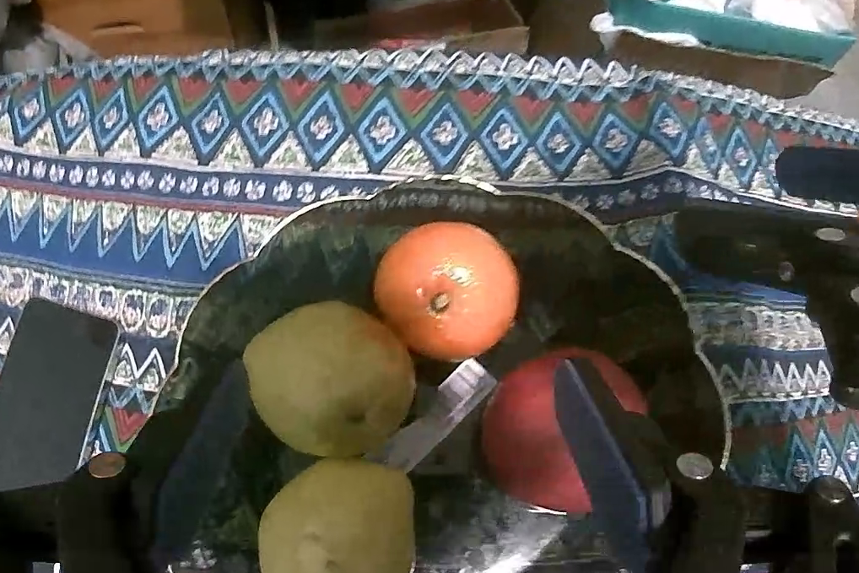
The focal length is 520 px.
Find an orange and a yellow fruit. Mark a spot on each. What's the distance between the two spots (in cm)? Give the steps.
Orange: pixel (445, 285), depth: about 21.1 cm
Yellow fruit: pixel (338, 532), depth: about 15.8 cm
Difference across the image: about 9.2 cm
Depth difference = 21.1 - 15.8 = 5.3 cm
Distance = sqrt(difference across the image^2 + depth difference^2) = sqrt(9.2^2 + 5.3^2) = 10.6 cm
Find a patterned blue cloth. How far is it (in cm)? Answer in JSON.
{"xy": [104, 190], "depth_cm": 28.1}
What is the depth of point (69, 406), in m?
0.222
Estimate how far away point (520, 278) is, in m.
0.242
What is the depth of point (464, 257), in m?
0.217
